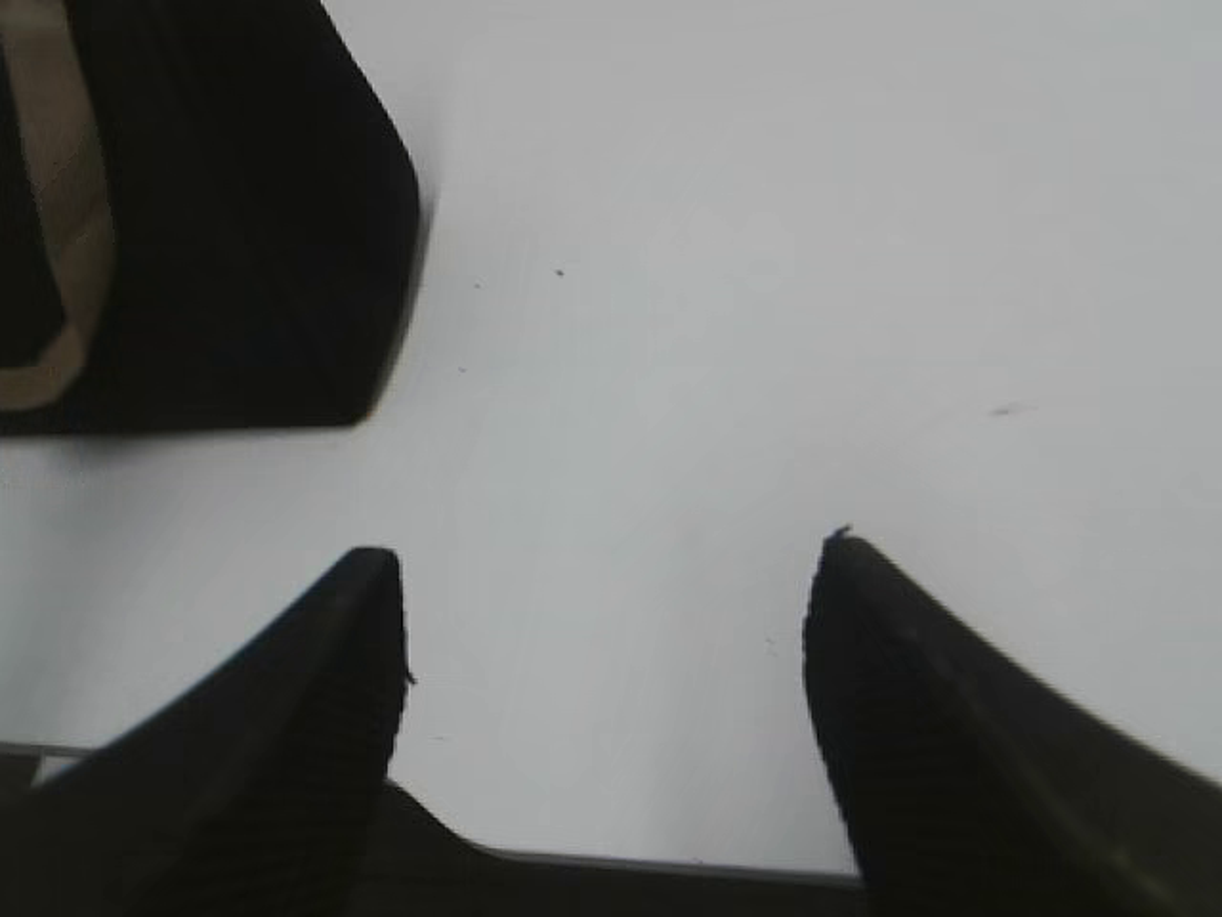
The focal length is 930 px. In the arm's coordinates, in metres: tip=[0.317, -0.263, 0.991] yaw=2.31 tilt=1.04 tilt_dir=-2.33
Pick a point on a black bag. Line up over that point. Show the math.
Black bag: pixel (230, 213)
Going straight down, the gripper lands at: (679, 897)
Offset right in the picture ~ -0.144 m
Offset up in the picture ~ 0.210 m
Picture right, in the arm's axes = (cos(yaw), sin(yaw)) = (cos(2.31), sin(2.31)) = (-0.674, 0.739)
Picture up, in the arm's axes = (-sin(yaw), cos(yaw)) = (-0.739, -0.674)
Move = offset right * picture right + offset up * picture up = -0.144 * (-0.674, 0.739) + 0.210 * (-0.739, -0.674) = (-0.058, -0.248) m
New position = tip + move = (0.317, -0.263) + (-0.058, -0.248) = (0.259, -0.511) m
Length of the move = sqrt((-0.058)**2 + (-0.248)**2) = 0.255 m
Lined up before the move (within 0.02 m)? 0.255 >= 0.02, so no
